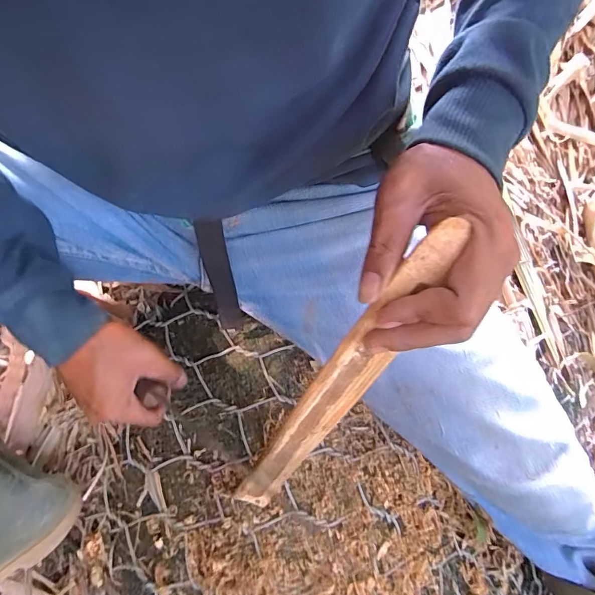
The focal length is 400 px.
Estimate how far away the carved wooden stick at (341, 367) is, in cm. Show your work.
Opposite edges: (466, 220), (248, 503)
Physical span ≈ 25.7 cm
Span in the image = √((466 - 248)² + (503 - 220)²) = 357 px
Depth = focal length × physical span / span in the image = 400 × 25.7 / 357 = 28.8 cm
